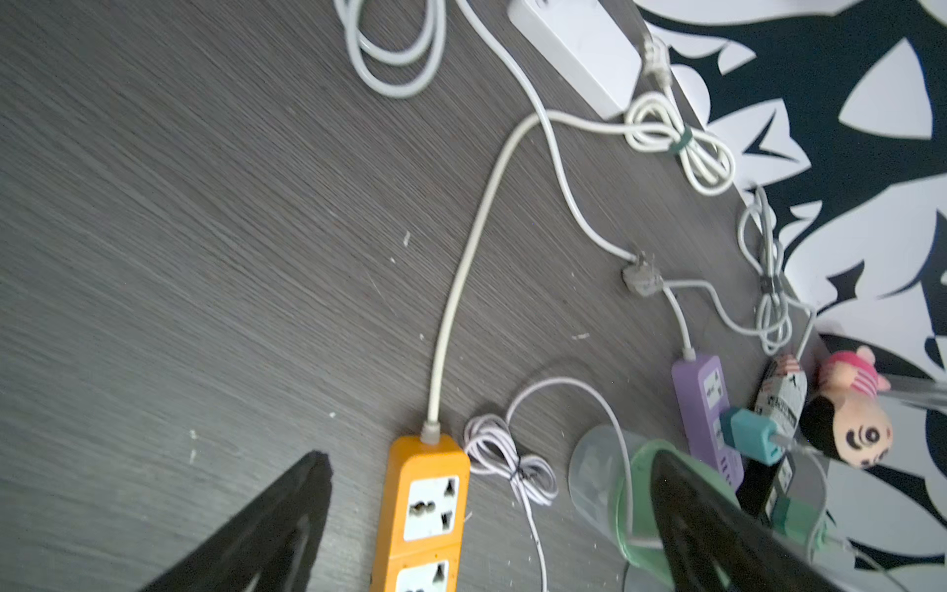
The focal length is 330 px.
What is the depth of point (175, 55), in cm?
17.7
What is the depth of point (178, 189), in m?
0.18
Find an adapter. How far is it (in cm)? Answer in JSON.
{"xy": [429, 471], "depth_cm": 21.0}
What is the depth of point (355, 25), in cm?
21.1
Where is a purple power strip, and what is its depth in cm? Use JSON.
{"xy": [702, 397], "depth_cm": 36.6}
